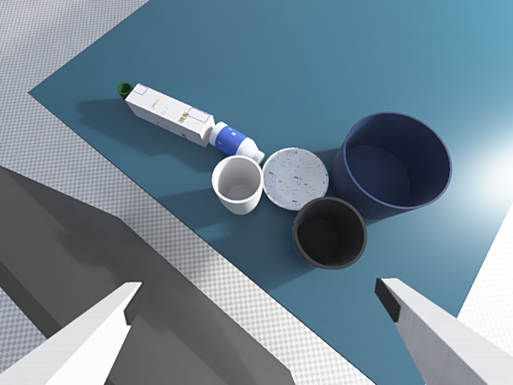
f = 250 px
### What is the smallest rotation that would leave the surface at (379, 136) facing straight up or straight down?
Roughly 86 degrees.

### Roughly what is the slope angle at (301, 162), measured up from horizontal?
Roughly 38 degrees.

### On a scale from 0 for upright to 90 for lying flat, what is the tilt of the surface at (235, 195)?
Roughly 90 degrees.

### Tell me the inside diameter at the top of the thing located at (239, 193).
Roughly 3 inches.

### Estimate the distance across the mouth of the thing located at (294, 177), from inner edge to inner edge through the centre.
Roughly 5 inches.

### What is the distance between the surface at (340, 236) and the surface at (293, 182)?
Roughly 6 inches.

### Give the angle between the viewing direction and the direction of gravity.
Roughly 19 degrees.

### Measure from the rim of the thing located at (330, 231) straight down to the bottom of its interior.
Roughly 4 inches.

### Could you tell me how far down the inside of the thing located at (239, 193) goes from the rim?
Roughly 4 inches.

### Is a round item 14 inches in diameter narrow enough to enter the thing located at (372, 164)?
No.

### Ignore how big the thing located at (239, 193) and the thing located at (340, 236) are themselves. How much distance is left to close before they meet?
Roughly 3 inches.

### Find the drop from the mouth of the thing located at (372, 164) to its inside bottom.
Roughly 4 inches.

